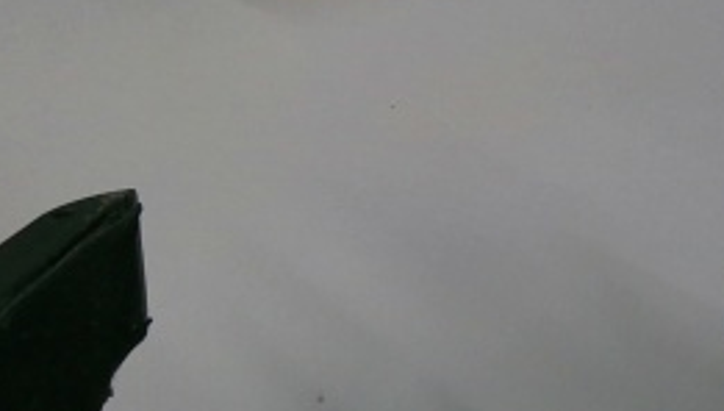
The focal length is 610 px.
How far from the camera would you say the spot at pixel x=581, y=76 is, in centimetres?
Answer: 21.5
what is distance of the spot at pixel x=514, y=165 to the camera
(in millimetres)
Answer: 194
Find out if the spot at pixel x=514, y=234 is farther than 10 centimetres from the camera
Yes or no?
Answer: Yes.
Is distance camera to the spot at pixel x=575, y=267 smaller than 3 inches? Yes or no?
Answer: No.
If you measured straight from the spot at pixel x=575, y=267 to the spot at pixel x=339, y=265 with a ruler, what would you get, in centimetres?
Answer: 6.7
